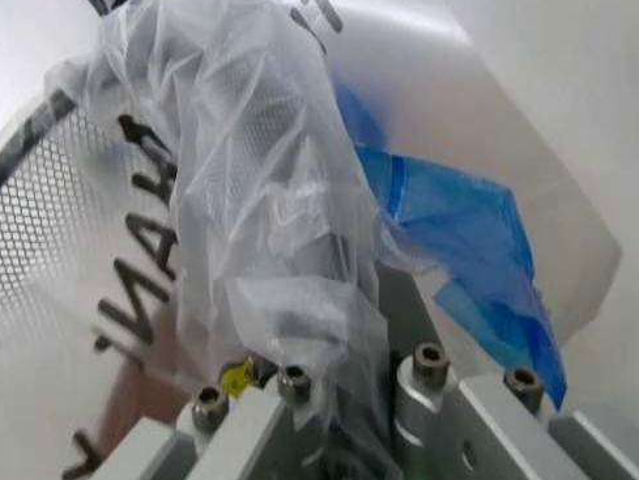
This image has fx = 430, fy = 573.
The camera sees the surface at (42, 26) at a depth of 0.330 m.
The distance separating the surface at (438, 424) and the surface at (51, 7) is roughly 0.376 m.
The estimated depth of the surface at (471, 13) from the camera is 0.307 m.
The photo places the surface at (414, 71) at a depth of 0.271 m.
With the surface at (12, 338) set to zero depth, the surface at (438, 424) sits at -0.073 m.
